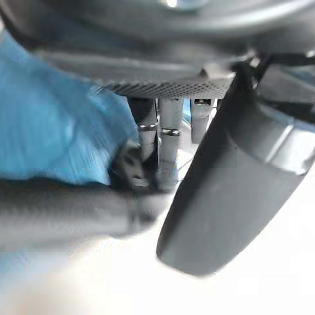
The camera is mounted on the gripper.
The distance between the lens and pixel x=153, y=85 is 7.5 centimeters.
Looking at pixel x=126, y=81 and pixel x=19, y=236, the one further back is pixel x=19, y=236.
The straight-line distance between pixel x=40, y=202 and pixel x=82, y=78 is 8.5 centimeters.
The distance from the camera to pixel x=190, y=75 is 5.7 centimeters.
The range from the camera to pixel x=158, y=90 is 7.9 centimeters.
From the look of it, pixel x=82, y=78 is 6.7 centimeters from the camera.
